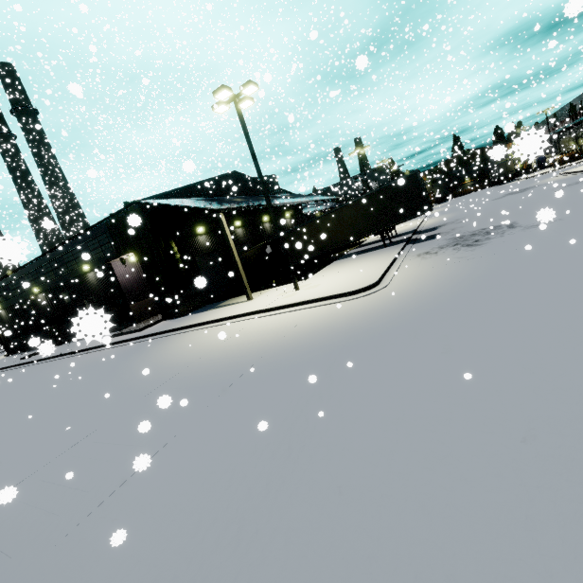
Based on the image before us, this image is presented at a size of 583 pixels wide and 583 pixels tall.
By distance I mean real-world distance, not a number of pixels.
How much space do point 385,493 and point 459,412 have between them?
5.26 feet

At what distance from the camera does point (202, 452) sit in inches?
200

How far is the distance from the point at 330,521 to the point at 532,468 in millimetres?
2106

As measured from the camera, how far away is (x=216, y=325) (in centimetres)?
1508

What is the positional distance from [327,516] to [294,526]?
1.23ft

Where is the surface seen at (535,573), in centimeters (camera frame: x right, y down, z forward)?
(182, 210, 223)

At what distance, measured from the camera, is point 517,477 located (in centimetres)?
296

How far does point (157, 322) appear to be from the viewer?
69.3ft

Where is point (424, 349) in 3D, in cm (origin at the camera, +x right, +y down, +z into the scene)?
(267, 117, 605)

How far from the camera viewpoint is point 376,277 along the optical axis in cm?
1269

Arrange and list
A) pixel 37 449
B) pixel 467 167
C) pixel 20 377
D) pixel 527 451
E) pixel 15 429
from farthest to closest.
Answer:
pixel 467 167 → pixel 20 377 → pixel 15 429 → pixel 37 449 → pixel 527 451

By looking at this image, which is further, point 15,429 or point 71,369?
point 71,369

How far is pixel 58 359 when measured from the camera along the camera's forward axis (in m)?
21.6

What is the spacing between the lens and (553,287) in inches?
273

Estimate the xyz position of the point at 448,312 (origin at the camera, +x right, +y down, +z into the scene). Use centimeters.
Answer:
(389, 53, 746)

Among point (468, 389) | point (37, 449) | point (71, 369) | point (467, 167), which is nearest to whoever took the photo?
point (468, 389)

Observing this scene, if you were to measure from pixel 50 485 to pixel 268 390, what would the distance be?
4.32m

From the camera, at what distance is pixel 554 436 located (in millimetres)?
3259

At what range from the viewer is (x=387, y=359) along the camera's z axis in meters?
6.16

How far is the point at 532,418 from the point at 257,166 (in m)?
14.4

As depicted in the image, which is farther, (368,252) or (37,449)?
(368,252)

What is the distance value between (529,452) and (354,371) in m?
3.20

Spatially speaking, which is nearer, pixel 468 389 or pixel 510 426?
pixel 510 426
